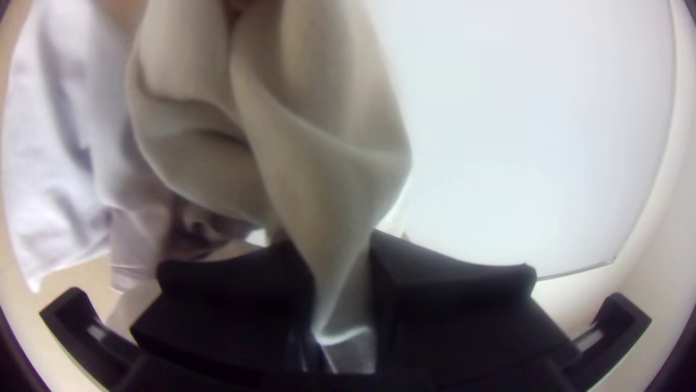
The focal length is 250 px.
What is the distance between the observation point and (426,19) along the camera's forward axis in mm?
320

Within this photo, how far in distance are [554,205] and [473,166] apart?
0.879ft

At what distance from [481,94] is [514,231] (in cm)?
34.3

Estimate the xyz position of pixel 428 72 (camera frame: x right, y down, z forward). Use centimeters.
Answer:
(12.5, -14.7, 35.9)

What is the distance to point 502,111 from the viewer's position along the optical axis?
14.43 inches

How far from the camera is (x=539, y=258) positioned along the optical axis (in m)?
0.511

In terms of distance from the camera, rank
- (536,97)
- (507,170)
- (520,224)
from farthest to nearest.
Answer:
(520,224)
(507,170)
(536,97)

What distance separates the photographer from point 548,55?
0.297 metres

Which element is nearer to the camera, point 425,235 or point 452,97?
point 452,97

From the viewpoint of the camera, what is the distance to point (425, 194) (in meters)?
0.463

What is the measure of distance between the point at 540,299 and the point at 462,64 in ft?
2.705

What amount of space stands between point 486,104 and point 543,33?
179 mm

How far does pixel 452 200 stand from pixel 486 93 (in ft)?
0.715

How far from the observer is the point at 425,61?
351mm

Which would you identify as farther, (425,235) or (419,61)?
(425,235)

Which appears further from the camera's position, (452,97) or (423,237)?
(423,237)

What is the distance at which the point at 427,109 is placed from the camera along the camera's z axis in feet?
1.270

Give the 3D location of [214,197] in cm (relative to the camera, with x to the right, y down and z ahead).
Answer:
(-6.4, 1.5, 10.7)

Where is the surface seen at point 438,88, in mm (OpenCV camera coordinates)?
(144, -125, 368)

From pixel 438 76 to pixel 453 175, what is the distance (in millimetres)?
184

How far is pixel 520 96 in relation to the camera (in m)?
0.348

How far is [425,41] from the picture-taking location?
0.337 metres

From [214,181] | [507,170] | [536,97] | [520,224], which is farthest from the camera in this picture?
[520,224]
